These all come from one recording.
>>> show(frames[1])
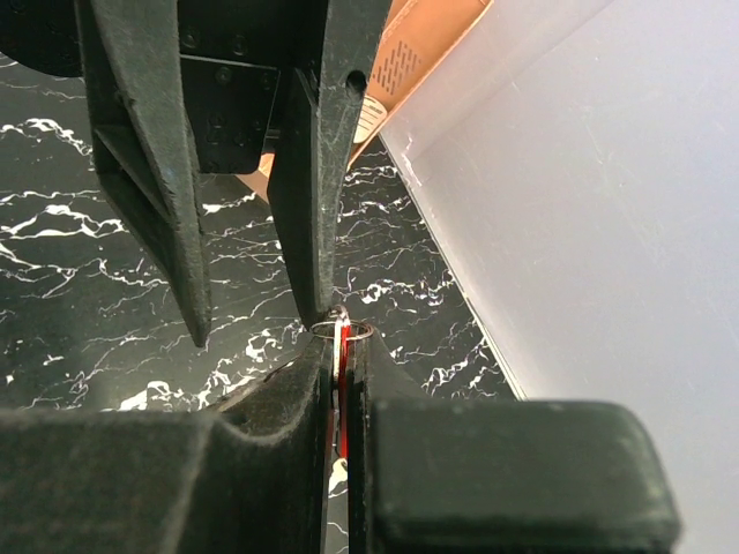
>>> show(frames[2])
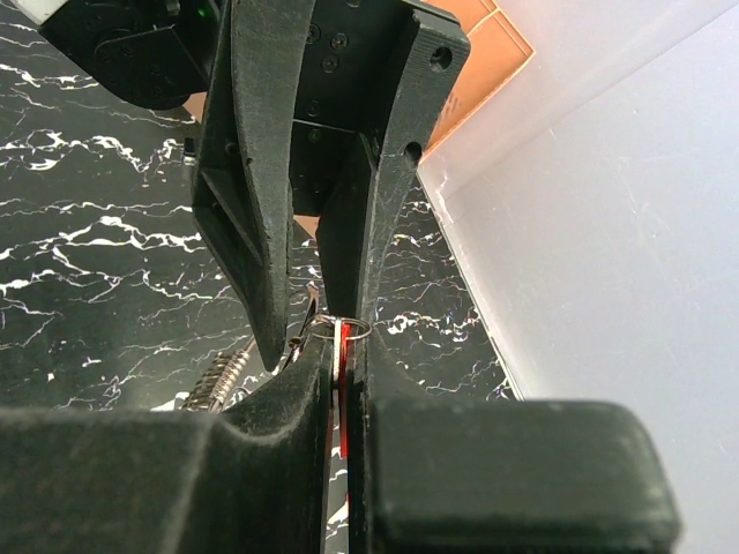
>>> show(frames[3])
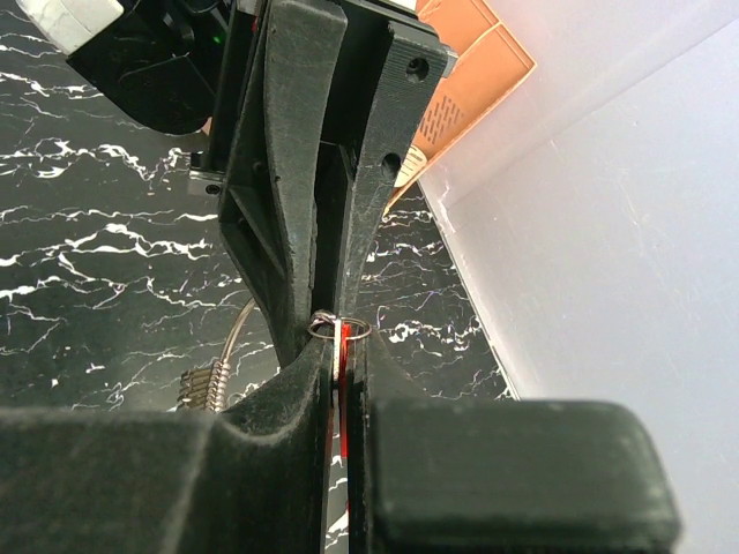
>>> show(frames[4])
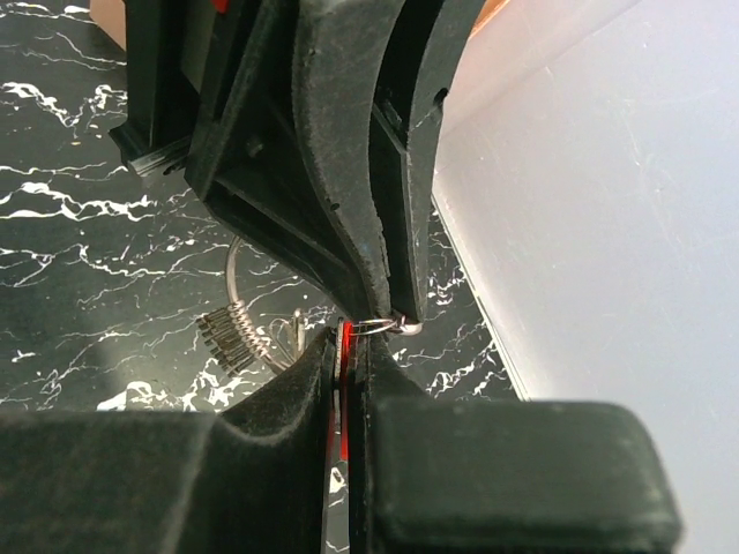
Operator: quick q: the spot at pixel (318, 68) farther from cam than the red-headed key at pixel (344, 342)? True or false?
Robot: false
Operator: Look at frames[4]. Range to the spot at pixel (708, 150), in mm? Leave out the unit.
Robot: 498
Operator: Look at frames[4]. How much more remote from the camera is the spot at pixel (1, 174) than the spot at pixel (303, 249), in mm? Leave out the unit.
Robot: 261
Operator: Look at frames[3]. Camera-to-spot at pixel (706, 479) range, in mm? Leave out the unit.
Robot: 597
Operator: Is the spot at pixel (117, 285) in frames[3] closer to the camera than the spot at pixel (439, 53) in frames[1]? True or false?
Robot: true
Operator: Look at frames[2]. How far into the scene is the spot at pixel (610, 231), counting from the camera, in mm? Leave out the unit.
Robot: 641
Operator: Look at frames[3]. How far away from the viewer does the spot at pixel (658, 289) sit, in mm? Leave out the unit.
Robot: 609
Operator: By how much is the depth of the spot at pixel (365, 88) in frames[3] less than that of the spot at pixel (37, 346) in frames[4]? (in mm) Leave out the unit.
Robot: 239
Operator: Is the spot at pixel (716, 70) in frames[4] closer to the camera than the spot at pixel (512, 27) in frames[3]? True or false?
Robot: true
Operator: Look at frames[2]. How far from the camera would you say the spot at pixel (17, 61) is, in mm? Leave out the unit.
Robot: 515
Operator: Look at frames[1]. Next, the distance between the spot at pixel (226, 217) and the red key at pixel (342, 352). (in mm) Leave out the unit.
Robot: 497
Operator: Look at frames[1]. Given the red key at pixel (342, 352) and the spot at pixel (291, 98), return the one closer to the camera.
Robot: red key at pixel (342, 352)
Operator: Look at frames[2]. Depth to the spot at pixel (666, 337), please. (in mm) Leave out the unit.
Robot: 608
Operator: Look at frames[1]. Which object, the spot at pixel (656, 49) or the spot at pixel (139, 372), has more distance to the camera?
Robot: spot at pixel (656, 49)
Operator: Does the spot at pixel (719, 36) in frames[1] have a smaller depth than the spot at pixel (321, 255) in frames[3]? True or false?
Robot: false
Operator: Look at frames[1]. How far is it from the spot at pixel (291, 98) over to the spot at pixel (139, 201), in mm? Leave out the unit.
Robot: 64
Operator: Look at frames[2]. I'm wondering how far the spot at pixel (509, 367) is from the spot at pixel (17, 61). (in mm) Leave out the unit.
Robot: 799
